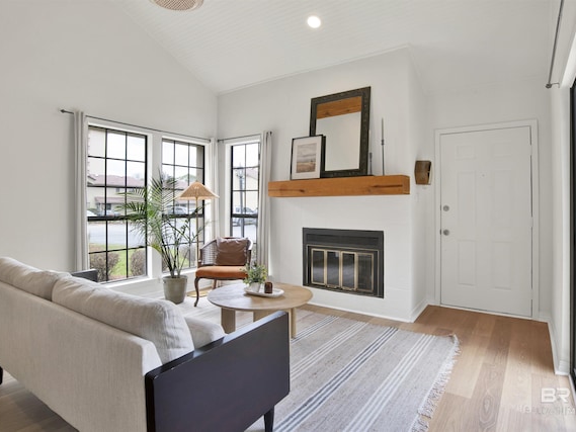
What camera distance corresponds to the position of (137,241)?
4594 millimetres

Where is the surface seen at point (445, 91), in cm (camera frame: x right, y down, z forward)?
(187, -147, 431)

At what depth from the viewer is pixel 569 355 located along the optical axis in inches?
101

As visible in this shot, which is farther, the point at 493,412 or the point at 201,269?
the point at 201,269

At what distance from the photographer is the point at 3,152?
11.0 ft

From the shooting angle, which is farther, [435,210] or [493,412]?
[435,210]

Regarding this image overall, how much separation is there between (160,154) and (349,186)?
2.52 meters

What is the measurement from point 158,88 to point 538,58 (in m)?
4.27

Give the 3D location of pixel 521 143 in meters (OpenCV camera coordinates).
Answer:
(2.49, -0.78, 3.89)

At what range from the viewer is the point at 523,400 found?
7.43 feet

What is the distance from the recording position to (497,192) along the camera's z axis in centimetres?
401

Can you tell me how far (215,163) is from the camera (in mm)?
5345

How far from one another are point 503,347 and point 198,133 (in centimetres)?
442

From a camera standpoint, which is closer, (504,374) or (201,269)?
(504,374)

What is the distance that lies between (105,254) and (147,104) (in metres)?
1.92

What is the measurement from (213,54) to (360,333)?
3.81m

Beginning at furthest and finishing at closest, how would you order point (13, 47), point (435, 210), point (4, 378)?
point (435, 210)
point (13, 47)
point (4, 378)

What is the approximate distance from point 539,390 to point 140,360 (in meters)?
2.51

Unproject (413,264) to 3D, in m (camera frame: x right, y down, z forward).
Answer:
(1.33, 0.52, 3.86)

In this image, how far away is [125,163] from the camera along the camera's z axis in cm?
448

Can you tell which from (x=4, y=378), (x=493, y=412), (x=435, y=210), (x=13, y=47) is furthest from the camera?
(x=435, y=210)

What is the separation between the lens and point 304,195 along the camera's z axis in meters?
4.28

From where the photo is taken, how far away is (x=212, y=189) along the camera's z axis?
17.7 ft
